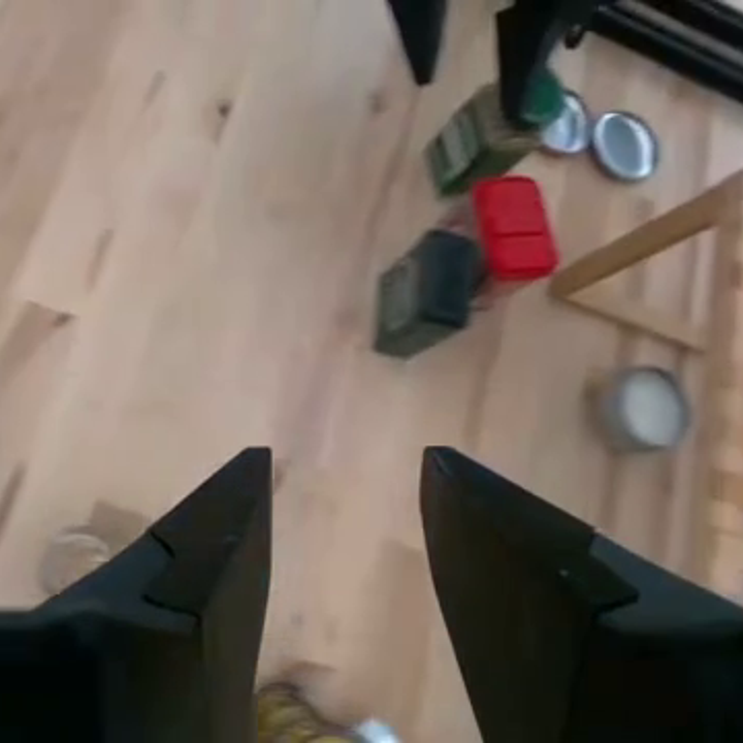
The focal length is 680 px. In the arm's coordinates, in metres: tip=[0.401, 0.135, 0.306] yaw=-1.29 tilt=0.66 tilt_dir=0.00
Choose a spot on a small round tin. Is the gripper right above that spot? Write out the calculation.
Small round tin: pixel (640, 405)
Spot straight below the gripper: (196, 536)
Offset right in the picture ≈ 0.303 m
Offset up in the picture ≈ 0.090 m
Picture right, in the arm's axes = (cos(yaw), sin(yaw)) = (cos(-1.29), sin(-1.29)) = (0.277, -0.961)
Picture up, in the arm's axes = (-sin(yaw), cos(yaw)) = (0.961, 0.277)
Move = offset right × picture right + offset up × picture up = 0.303 × (0.277, -0.961) + 0.090 × (0.961, 0.277) = (0.170, -0.266) m
Goal = tip + move = (0.401, 0.135) + (0.170, -0.266) = (0.571, -0.131) m
Length of the move = √(0.170² + (-0.266)²) = 0.316 m
Lined up (within 0.02 m)? 0.316 ≥ 0.02, so no
